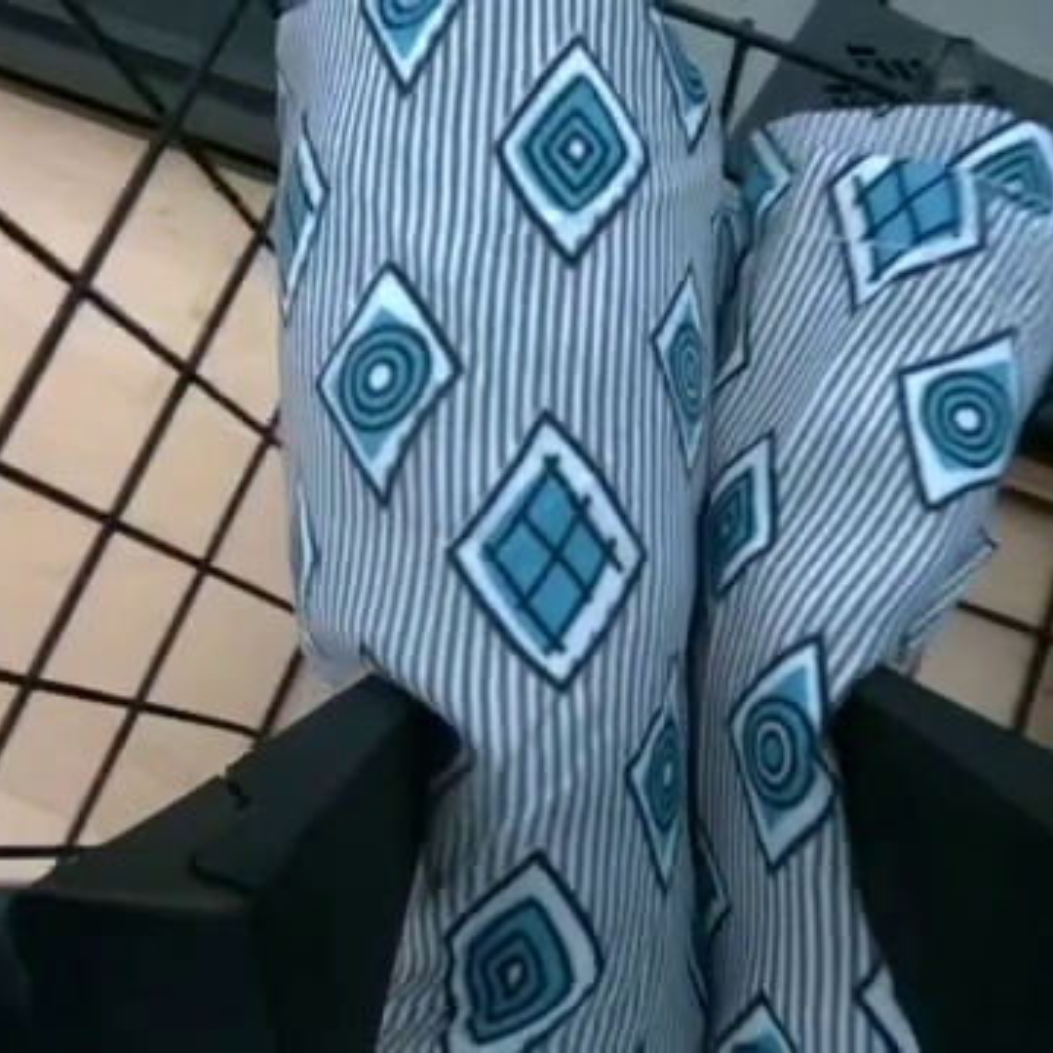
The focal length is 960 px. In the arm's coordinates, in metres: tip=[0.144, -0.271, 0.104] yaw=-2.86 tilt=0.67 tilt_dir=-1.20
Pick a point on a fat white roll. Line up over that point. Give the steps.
Fat white roll: at (525, 440)
Spot straight below the gripper: (616, 694)
Gap right in the image ≈ -0.009 m
Gap up in the image ≈ 0.021 m
Image right, in the arm's axes = (cos(yaw), sin(yaw)) = (cos(-2.86), sin(-2.86)) = (-0.961, -0.278)
Image up, in the arm's axes = (-sin(yaw), cos(yaw)) = (0.278, -0.961)
Move = gap right * image right + gap up * image up = -0.009 * (-0.961, -0.278) + 0.021 * (0.278, -0.961) = (0.014, -0.018) m
Target = tip + move = (0.144, -0.271) + (0.014, -0.018) = (0.158, -0.289) m
Length of the move = sqrt(0.014^2 + (-0.018)^2) = 0.023 m
Lined up to begin with (within 0.02 m)? 0.023 >= 0.02, so no
